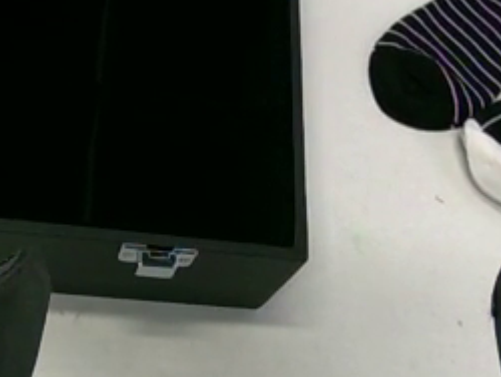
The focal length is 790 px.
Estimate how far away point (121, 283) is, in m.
0.36
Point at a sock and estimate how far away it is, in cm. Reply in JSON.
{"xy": [443, 63], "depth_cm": 51.0}
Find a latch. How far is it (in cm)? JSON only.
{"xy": [153, 259], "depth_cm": 32.8}
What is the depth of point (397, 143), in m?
0.48
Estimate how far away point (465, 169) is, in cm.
48.8
